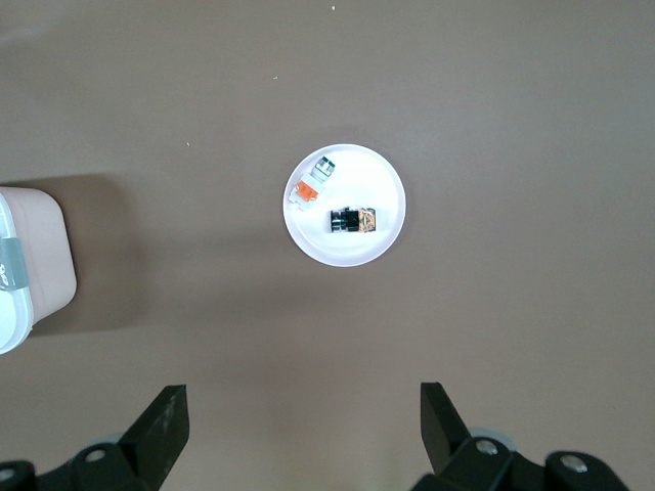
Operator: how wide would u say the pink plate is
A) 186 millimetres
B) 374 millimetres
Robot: A
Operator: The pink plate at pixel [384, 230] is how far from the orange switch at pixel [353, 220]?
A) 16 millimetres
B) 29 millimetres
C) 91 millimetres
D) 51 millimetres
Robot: D
